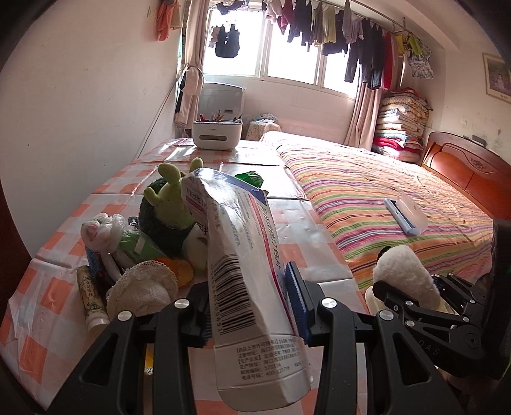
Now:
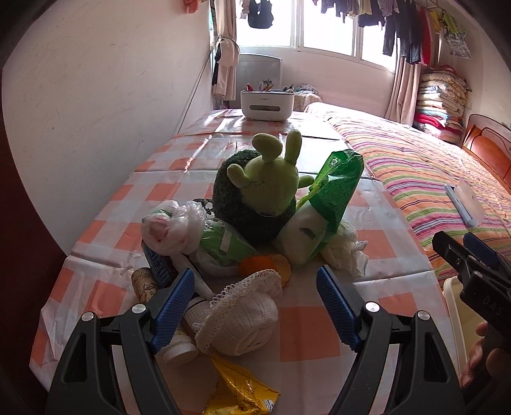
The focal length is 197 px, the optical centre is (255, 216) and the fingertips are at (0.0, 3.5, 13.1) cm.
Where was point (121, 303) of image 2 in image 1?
[68, 294]
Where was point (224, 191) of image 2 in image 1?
[144, 209]
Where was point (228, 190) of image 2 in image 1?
[147, 208]
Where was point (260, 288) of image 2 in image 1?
[153, 277]
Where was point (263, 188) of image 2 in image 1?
[168, 205]
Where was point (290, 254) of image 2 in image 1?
[192, 260]
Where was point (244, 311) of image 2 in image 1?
[137, 290]
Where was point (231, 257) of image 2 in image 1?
[142, 257]
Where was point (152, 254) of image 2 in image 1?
[90, 253]
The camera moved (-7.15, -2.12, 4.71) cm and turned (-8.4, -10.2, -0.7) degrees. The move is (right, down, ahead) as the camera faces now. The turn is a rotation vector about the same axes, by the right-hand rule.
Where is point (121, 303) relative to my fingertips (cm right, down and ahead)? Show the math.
Same point in image 1: (68, 294)
Lens distortion: too large to triangulate
Depth by eye: about 16.4 cm
Right of the camera: about -14.8 cm
Down from the camera: about 9.6 cm
From the fingertips = (right, down, depth) - fingertips = (-14.8, 9.6, 16.4) - (0.0, 3.5, 13.1) = (-14.8, 6.1, 3.3) cm
Is that point where the fingertips would close? no
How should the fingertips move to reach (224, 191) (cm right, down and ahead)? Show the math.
Same point in image 1: (144, 209)
Lens distortion: too large to triangulate
Depth by eye: about 20.5 cm
Right of the camera = (x - centre x) * depth / focal length = (224 - 255) * 20.5 / 197 = -3.2 cm
Down from the camera = (y - centre y) * depth / focal length = (191 - 216) * 20.5 / 197 = -2.6 cm
From the fingertips = (right, down, depth) - fingertips = (-3.2, -2.6, 20.5) - (0.0, 3.5, 13.1) = (-3.2, -6.1, 7.4) cm
Is that point where the fingertips would close? no
